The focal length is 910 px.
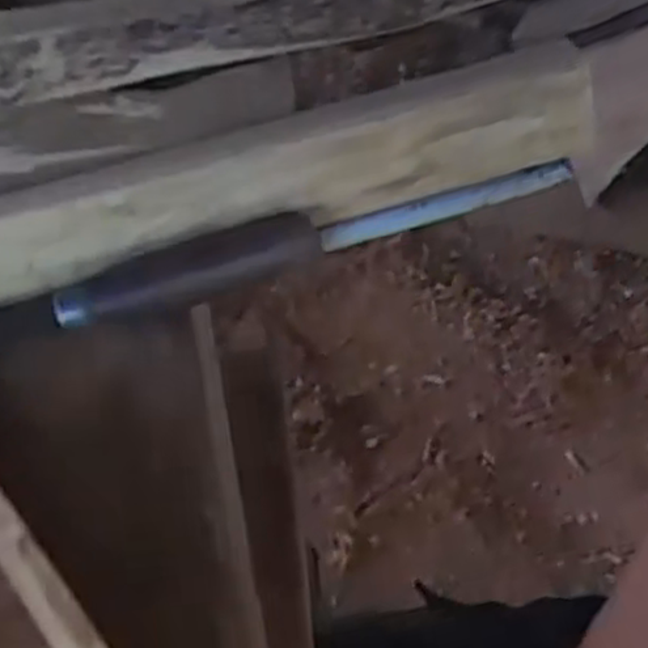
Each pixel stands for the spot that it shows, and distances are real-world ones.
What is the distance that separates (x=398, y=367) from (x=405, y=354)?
0.097 feet

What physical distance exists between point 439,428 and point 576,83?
861 mm

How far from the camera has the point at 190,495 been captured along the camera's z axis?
40.2 centimetres

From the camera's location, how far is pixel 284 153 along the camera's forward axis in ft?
1.583

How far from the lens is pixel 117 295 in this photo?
0.461m

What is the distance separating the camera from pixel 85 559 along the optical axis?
0.370 m

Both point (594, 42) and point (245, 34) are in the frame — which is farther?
point (594, 42)

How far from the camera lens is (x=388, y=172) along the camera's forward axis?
501 mm

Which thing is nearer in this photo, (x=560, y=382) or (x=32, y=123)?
(x=32, y=123)

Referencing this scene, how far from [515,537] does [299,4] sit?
2.738ft

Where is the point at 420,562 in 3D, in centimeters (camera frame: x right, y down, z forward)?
(12.8, 31.4, 117.8)

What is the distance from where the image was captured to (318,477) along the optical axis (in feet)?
4.187

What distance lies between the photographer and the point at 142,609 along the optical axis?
363 mm

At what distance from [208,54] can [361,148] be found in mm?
117

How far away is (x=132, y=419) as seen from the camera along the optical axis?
0.421 meters

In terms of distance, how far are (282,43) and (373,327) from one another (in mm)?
905

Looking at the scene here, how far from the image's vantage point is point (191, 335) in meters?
0.459

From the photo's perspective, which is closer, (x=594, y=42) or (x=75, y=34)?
(x=75, y=34)

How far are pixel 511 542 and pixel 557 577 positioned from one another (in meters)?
0.077

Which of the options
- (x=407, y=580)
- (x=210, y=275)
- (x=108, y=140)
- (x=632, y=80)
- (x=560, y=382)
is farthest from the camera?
(x=632, y=80)

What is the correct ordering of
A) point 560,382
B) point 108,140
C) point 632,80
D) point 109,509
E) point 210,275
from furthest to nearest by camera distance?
point 632,80 → point 560,382 → point 108,140 → point 210,275 → point 109,509

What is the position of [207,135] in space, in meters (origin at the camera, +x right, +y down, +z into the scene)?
(-0.060, -0.099, 0.502)

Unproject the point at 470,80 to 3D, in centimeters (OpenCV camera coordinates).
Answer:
(8.1, -13.4, 50.3)
